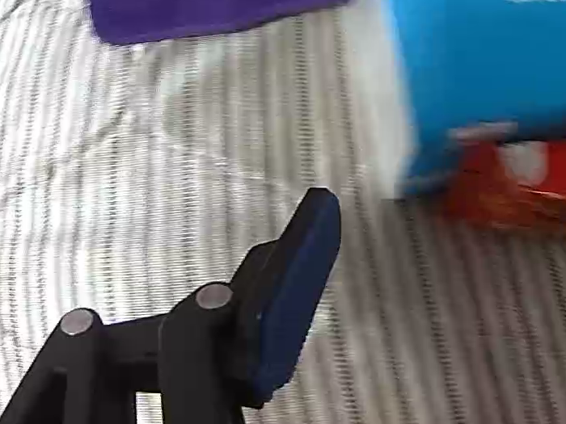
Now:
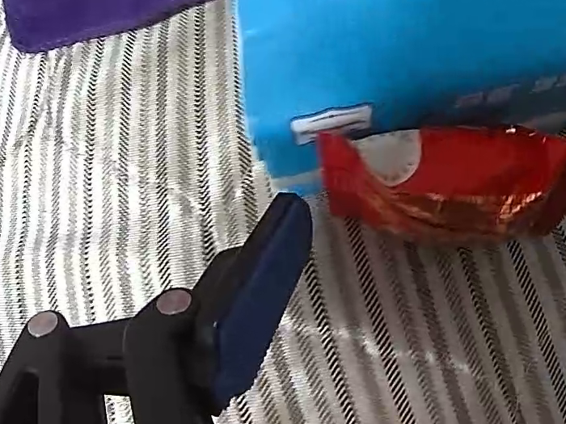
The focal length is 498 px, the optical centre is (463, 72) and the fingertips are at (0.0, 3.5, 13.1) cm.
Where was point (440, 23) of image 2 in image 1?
[559, 58]
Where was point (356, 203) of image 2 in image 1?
[471, 202]
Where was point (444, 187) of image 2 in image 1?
[562, 189]
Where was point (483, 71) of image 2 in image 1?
out of view
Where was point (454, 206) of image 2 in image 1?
[565, 204]
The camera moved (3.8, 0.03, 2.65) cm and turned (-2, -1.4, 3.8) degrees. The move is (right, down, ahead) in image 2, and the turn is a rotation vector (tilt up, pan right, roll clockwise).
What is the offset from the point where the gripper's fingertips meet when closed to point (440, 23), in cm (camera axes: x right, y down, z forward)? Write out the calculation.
Same point in image 1: (559, 58)
Lens distortion: small
Without the rotation = (559, 58) rotated by (2, 1.4, -3.8) degrees = (570, 34)
Parallax in x = 570 - 440 = 130 px
Pixels from centre = 570 - 463 = 107 px
Depth = (focal length * move right - pixels from centre * move ahead) / parallax = (498 * 3.8 - 107 * 2.65) / 130 = (1892.4 - 283.55) / 130 = 1608.85 / 130 = 12.4 cm
Right of the camera = (x - centre x) * depth / focal length = (440 - 463) * 12.4 / 498 = -0.6 cm
Down from the camera = (y - centre y) * depth / focal length = (23 - 72) * 12.4 / 498 = -1.2 cm
From the fingertips = (right, down, depth) - fingertips = (-0.6, -1.2, 12.4) - (0.0, 3.5, 13.1) = (-0.6, -4.7, -0.7) cm
Is that point where the fingertips would close? no
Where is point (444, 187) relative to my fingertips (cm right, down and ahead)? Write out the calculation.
Same point in image 1: (562, 189)
Lens distortion: small
Without the rotation = (562, 189) rotated by (2, 1.4, -3.8) degrees = (581, 164)
Parallax in x = 581 - 444 = 137 px
Pixels from centre = 581 - 463 = 118 px
Depth = (focal length * move right - pixels from centre * move ahead) / parallax = (498 * 3.8 - 118 * 2.65) / 137 = (1892.4 - 312.7) / 137 = 1579.7 / 137 = 11.5 cm
Right of the camera = (x - centre x) * depth / focal length = (444 - 463) * 11.5 / 498 = -0.4 cm
Down from the camera = (y - centre y) * depth / focal length = (187 - 72) * 11.5 / 498 = 2.7 cm
From the fingertips = (right, down, depth) - fingertips = (-0.4, 2.7, 11.5) - (0.0, 3.5, 13.1) = (-0.4, -0.8, -1.6) cm
Is that point where the fingertips would close? maybe
